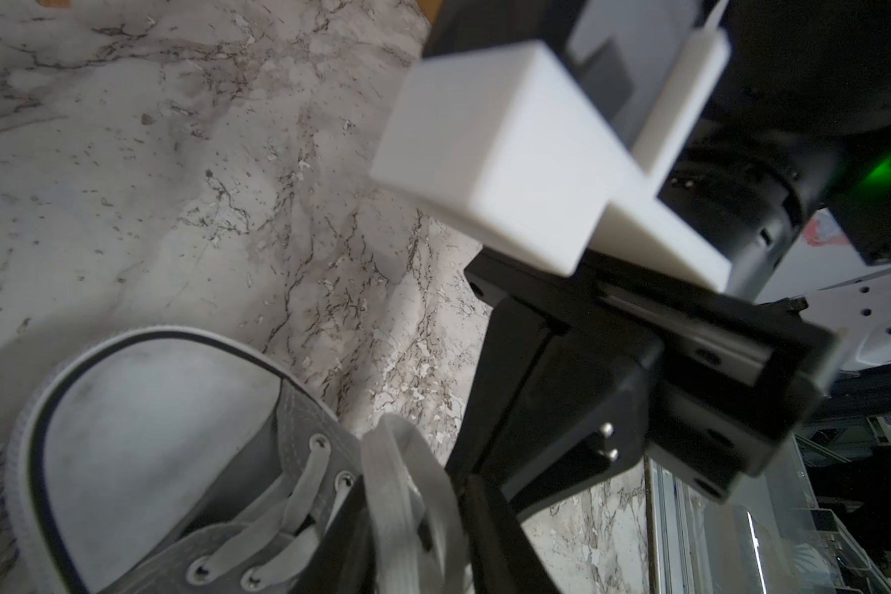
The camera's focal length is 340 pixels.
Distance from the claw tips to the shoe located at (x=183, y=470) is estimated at three inches.
